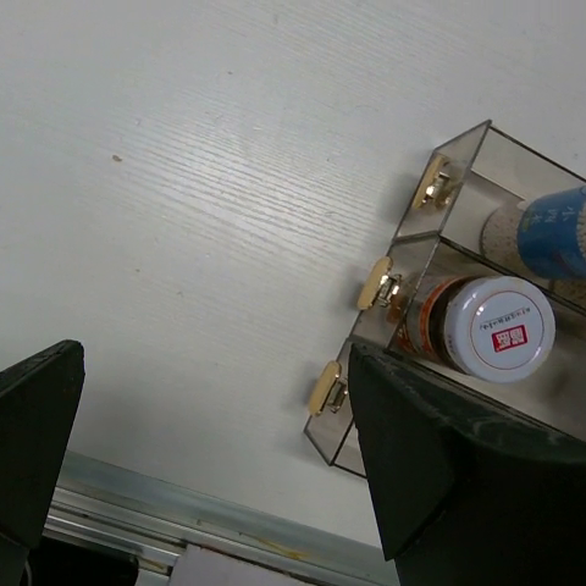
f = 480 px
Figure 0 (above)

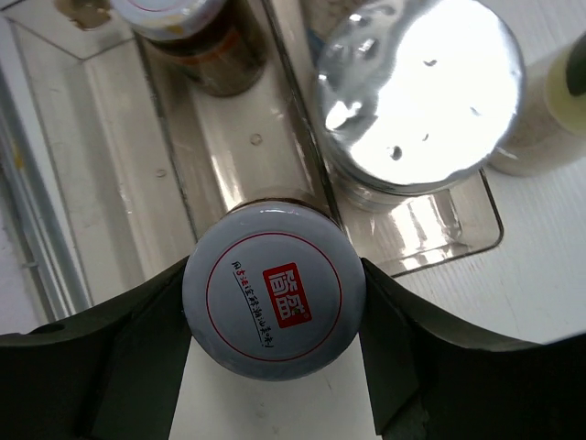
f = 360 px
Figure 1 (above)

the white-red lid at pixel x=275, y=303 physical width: 6 centimetres
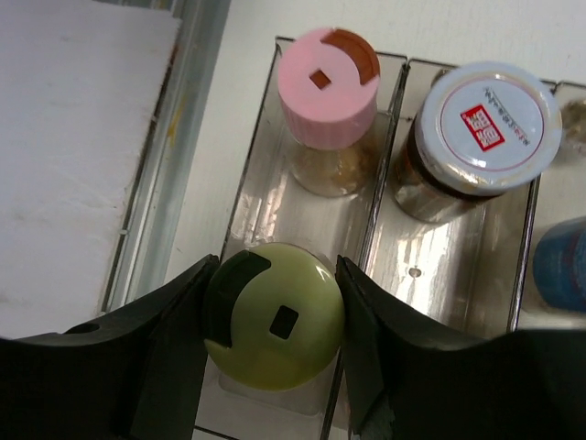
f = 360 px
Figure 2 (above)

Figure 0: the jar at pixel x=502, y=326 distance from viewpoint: 27 centimetres
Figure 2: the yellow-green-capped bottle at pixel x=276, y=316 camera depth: 11 centimetres
